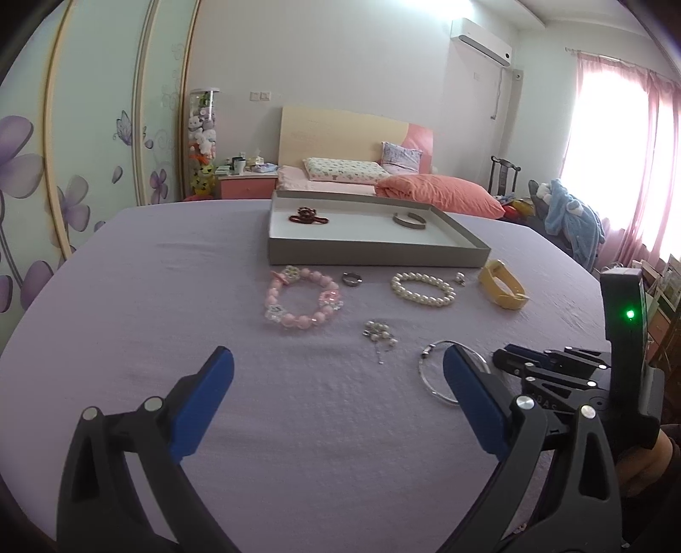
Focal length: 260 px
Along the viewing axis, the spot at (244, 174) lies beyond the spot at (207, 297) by 62.0 inches.
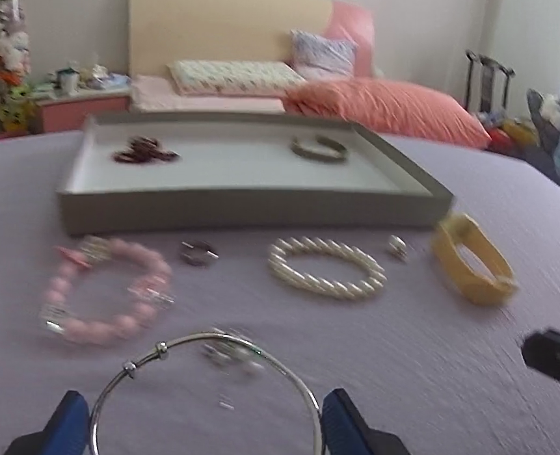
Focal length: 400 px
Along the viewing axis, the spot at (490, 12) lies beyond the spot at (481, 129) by 45.6 inches.
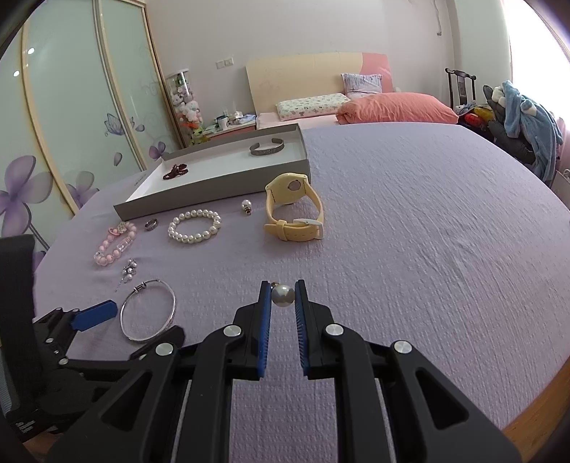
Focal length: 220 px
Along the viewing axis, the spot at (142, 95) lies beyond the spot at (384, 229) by 46.8 inches.
